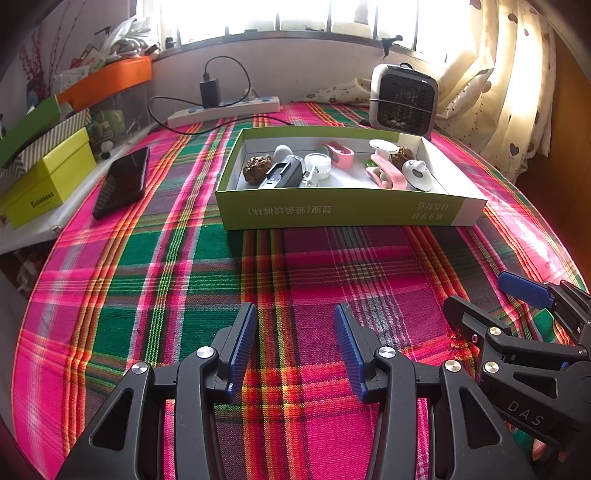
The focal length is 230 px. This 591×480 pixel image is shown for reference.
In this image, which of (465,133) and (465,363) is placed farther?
(465,133)

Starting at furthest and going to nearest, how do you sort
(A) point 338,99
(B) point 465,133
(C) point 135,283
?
(B) point 465,133 > (A) point 338,99 > (C) point 135,283

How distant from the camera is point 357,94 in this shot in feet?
1.55

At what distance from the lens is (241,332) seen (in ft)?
0.30

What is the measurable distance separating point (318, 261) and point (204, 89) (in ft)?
1.54

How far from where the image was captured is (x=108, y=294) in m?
0.13

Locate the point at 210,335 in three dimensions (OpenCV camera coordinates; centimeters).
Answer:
(-4.8, 4.8, 11.7)

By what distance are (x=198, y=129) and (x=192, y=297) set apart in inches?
14.78

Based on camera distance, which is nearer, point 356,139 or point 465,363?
point 465,363

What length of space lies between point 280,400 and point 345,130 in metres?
0.28

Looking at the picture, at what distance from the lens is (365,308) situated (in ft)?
0.42

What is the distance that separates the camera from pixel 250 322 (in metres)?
0.10

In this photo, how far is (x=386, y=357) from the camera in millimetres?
72

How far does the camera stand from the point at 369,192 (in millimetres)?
148

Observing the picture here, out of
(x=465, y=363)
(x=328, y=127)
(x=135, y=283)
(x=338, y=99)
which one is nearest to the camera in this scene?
(x=465, y=363)

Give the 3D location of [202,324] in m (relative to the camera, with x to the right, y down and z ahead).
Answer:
(-0.054, 0.043, 0.121)

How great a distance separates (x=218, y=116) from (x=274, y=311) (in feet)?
1.49

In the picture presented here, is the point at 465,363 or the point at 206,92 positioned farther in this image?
the point at 206,92

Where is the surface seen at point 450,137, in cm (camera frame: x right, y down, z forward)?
(38.7, -28.4, 41.5)

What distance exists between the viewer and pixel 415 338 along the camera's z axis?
0.11 meters

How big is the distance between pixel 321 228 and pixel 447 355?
0.419 feet

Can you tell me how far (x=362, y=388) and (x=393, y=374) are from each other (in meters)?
0.01

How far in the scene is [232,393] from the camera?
65mm
